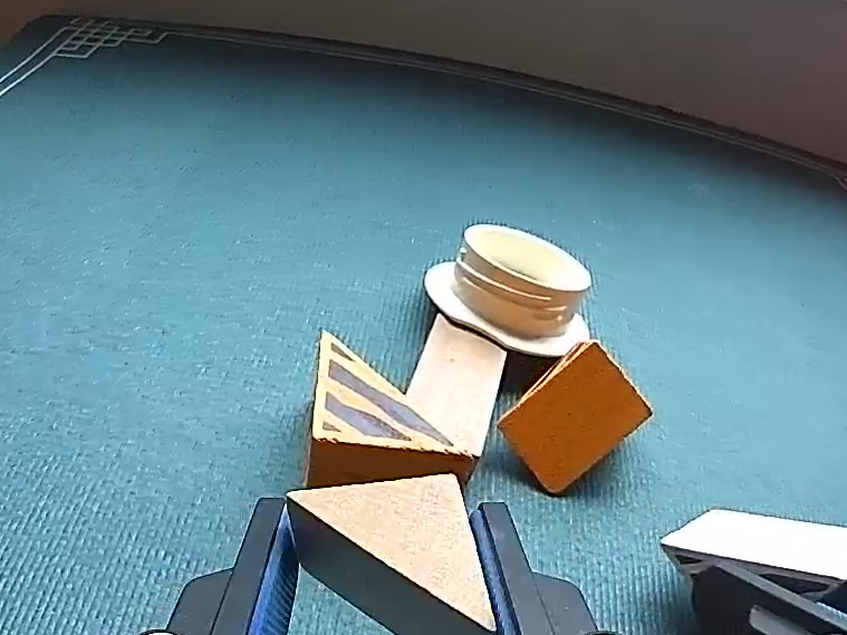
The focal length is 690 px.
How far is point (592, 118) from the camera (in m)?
0.444
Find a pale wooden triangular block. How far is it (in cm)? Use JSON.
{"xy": [391, 544], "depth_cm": 10.0}
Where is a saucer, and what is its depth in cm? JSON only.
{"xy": [441, 282], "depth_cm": 25.1}
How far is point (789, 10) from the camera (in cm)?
42.2
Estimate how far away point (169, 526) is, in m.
0.176
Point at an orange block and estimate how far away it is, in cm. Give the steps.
Location: (584, 409)
Opposite edges: (522, 460), (623, 372)
Size in the image = √((623 − 522)² + (460 − 372)²) = 134 px
Actual size ≈ 4.1 cm
Distance from the camera = focal length × actual size ÷ size in the image = 690 × 4.1 ÷ 134 = 21.1 cm
